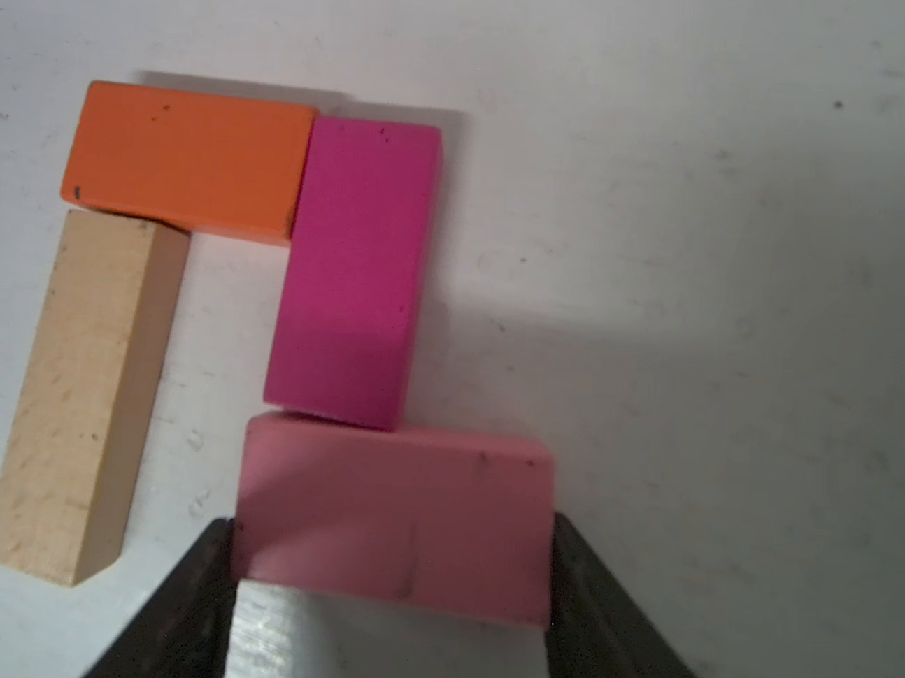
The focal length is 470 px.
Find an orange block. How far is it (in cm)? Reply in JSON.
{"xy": [189, 159], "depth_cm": 10.9}
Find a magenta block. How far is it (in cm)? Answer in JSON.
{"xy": [351, 272], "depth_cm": 9.8}
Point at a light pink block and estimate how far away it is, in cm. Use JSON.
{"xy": [395, 496], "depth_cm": 8.9}
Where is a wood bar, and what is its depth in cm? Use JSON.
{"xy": [84, 395], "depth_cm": 10.5}
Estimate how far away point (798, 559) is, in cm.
9.1
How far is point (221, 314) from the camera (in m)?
0.118
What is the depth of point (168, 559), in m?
0.111
